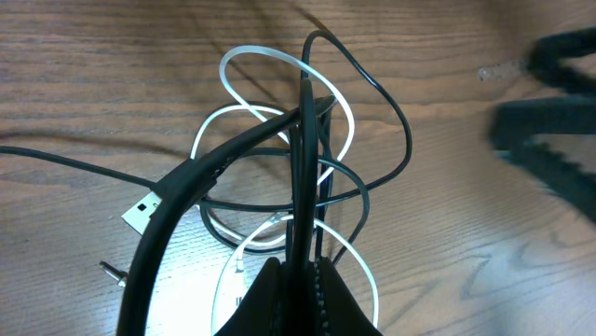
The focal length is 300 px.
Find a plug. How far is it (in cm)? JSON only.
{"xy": [137, 216], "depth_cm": 22.1}
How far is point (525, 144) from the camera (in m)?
0.097
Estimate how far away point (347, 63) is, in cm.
26.9
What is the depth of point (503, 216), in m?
0.375
